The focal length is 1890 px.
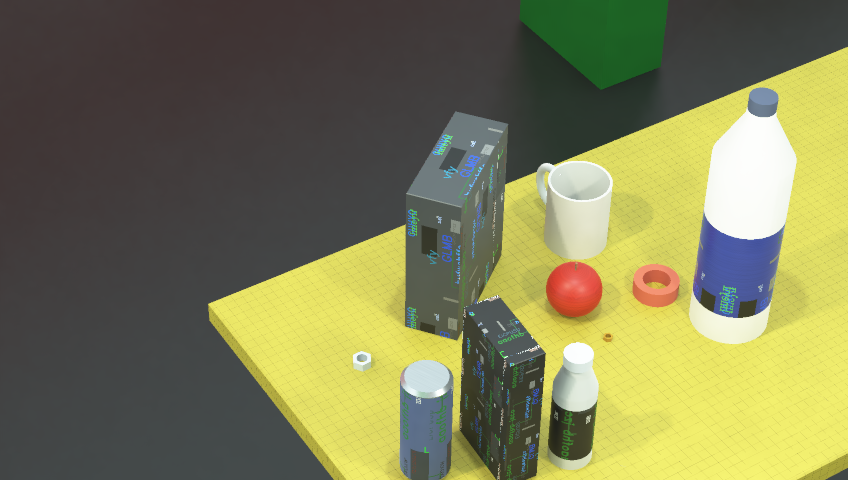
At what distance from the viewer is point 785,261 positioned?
220.8cm

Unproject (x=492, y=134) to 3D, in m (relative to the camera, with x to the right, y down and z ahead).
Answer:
(0.075, -0.115, 2.066)

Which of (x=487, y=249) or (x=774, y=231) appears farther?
(x=487, y=249)

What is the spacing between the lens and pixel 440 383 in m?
1.87

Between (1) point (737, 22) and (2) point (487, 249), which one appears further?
(1) point (737, 22)

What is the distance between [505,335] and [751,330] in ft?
1.23

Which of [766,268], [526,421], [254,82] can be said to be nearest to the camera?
[526,421]

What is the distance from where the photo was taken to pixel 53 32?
12.159 feet

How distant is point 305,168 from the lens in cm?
339.9

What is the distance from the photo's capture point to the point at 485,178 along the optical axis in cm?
204.3

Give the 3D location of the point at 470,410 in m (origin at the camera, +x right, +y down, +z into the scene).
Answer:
(0.048, 0.176, 1.954)

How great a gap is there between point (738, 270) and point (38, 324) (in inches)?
56.58

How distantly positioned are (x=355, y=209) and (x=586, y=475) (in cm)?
142.1

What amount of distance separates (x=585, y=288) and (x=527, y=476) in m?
0.25

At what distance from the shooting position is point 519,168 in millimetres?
3406

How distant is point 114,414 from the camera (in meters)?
2.94

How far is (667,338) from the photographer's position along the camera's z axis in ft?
6.92

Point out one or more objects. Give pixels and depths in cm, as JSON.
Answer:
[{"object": "nut", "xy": [362, 357], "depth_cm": 207.4}, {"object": "mug", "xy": [575, 208], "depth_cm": 215.5}]
